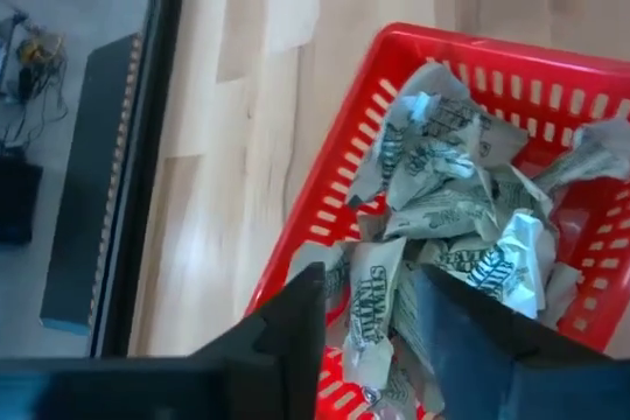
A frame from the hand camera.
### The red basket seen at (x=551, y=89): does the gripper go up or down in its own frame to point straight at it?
up

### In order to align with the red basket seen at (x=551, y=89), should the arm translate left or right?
right

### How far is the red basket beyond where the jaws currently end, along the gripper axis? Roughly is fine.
4 centimetres

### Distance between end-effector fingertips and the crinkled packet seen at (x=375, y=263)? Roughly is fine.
5 centimetres

